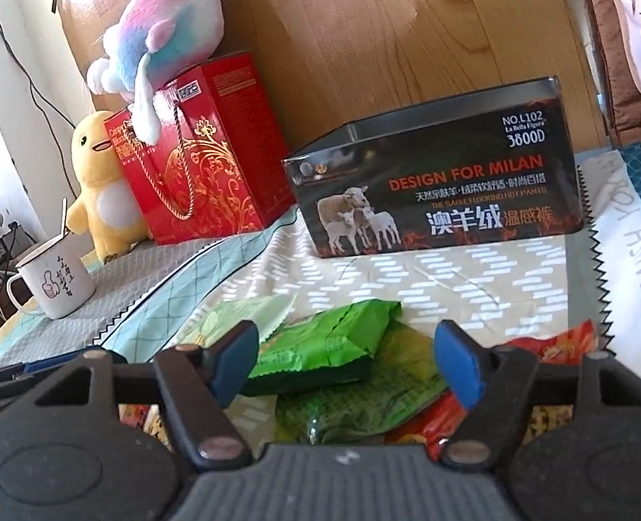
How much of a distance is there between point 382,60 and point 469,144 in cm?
23.0

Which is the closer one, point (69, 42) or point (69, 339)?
point (69, 339)

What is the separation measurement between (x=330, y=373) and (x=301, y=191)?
17.8cm

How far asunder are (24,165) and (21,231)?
0.145 m

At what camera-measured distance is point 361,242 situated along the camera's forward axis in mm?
308

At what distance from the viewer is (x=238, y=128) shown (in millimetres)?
441

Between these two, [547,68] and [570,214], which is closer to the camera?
[570,214]

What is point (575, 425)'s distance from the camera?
56 millimetres

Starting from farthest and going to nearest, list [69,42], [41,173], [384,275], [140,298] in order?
[41,173] > [69,42] > [140,298] > [384,275]

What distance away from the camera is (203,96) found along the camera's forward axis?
411mm

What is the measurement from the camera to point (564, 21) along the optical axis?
0.302 m

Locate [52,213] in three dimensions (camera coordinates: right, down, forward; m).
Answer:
(-0.568, -0.088, 0.747)

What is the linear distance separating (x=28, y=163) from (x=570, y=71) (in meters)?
0.930

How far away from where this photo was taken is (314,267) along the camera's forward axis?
12.82 inches

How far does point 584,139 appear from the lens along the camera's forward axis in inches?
13.92

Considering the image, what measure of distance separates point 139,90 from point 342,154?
0.253 metres

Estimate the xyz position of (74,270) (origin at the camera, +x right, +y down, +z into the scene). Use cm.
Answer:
(-31.7, 1.8, 47.2)

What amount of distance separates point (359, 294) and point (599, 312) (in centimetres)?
14.5

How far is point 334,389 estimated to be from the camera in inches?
6.81

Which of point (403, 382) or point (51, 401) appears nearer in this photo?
point (51, 401)

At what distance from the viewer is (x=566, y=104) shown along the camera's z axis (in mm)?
353

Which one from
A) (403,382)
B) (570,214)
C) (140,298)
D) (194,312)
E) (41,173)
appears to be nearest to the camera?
(403,382)

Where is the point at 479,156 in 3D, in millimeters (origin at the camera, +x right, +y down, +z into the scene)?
(95, -61, 232)
